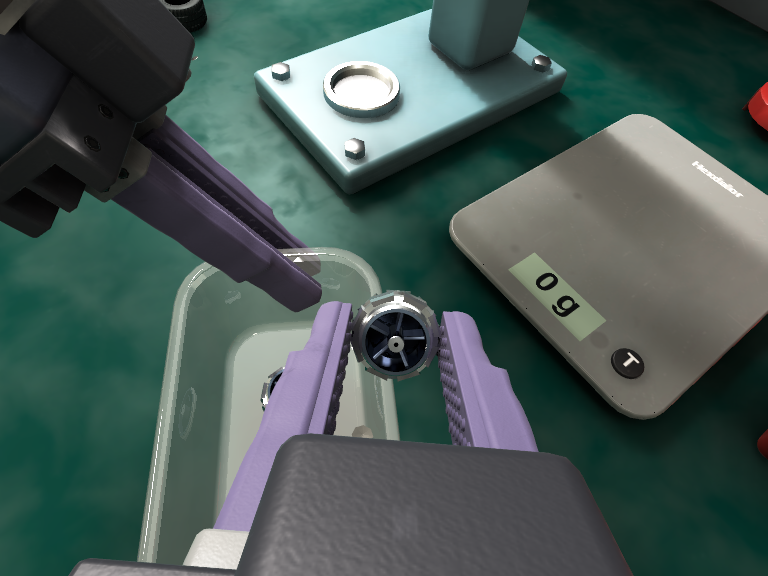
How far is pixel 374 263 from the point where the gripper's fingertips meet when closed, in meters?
0.15

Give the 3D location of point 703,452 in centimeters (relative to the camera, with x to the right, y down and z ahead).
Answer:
(17.7, 9.1, 26.2)

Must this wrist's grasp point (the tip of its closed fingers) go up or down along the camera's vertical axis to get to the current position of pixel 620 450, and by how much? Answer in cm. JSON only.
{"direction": "down", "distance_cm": 7.5}

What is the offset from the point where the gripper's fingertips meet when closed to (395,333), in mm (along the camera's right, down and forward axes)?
(0, 1, -14)

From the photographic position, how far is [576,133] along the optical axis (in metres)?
0.40

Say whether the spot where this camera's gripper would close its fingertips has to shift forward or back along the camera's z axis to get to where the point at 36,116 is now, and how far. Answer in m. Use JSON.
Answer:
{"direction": "back", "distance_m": 0.053}

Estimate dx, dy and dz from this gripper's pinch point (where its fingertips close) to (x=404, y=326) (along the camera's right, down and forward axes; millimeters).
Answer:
(3, -1, -1)

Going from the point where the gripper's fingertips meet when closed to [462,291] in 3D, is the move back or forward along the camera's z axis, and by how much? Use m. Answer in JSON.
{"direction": "forward", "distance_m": 0.140}

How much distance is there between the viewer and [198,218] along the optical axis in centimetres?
17.3

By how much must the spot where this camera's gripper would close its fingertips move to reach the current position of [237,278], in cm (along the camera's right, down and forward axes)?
(-6.7, -1.8, 3.4)

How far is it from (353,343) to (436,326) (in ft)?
0.09

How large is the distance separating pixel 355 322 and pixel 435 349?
0.03 meters

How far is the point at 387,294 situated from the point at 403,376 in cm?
2.8

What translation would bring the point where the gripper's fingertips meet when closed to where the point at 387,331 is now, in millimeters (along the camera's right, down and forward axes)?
(-3, 0, -10)

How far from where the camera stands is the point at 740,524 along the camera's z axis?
24.4cm

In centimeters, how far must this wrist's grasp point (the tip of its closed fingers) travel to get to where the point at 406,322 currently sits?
0.5

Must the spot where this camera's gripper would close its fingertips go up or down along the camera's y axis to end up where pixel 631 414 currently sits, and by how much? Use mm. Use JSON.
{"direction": "down", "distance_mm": 54}

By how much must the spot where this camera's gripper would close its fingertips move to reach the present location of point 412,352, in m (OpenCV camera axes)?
(0.006, 0.009, 0.000)

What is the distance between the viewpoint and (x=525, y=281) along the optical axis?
0.29 meters

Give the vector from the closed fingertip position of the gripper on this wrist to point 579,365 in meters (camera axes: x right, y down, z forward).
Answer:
(0.106, 0.029, 0.098)
